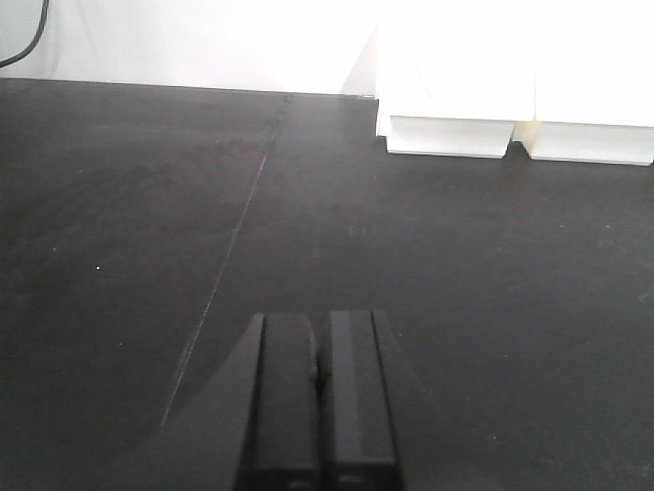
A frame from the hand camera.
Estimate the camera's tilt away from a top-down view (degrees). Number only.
55

